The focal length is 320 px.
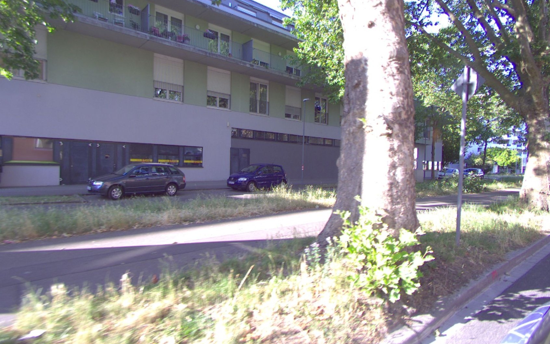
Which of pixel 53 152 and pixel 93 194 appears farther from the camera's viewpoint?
pixel 53 152

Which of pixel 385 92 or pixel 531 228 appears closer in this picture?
pixel 385 92

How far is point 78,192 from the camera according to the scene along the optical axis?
13429mm

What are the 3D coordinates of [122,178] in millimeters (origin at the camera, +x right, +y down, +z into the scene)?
(-6258, 280, 12977)

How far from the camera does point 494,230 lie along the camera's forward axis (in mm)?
7200

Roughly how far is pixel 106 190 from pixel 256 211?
298 inches

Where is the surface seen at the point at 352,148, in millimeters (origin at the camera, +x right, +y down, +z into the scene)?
(977, -282, 4092)

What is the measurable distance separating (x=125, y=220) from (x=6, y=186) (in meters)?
12.4

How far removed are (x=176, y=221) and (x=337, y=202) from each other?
160 inches

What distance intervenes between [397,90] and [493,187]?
68.5 feet

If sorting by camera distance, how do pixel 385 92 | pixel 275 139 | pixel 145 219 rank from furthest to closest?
pixel 275 139 > pixel 145 219 > pixel 385 92

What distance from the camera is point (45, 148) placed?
16.0 m

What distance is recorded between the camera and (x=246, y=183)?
17226 mm

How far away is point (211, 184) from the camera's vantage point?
62.6ft

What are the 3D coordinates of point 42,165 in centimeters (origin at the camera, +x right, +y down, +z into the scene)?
(-1187, -33, 1594)

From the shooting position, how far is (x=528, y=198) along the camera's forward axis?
10.5m

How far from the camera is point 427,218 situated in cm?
772

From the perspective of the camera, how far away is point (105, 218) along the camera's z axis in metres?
6.08

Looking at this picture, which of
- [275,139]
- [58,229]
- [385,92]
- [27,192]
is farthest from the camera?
[275,139]

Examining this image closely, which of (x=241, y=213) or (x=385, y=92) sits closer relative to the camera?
(x=385, y=92)

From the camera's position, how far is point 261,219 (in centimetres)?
741

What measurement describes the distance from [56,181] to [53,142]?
197 cm

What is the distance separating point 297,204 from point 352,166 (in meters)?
5.62
